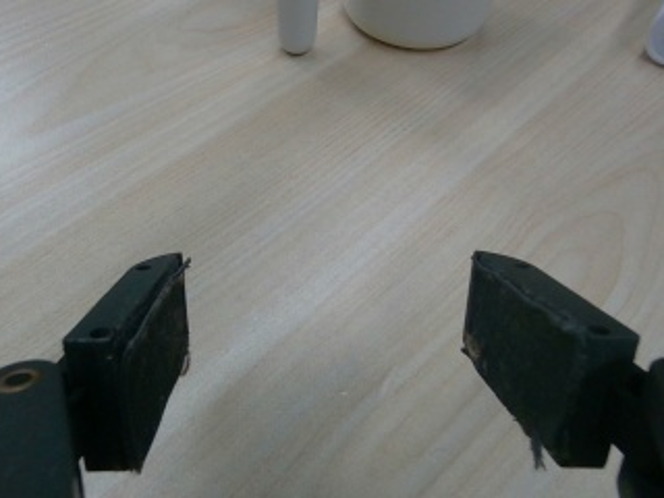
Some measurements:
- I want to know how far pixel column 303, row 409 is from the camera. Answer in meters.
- around 0.126 meters
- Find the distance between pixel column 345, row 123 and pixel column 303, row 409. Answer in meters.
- around 0.114 meters
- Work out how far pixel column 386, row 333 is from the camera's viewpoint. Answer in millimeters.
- around 140 millimeters
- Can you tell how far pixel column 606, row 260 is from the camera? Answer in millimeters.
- around 161 millimeters
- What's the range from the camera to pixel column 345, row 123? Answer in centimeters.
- around 18.6 centimeters
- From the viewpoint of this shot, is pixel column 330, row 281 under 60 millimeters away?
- no
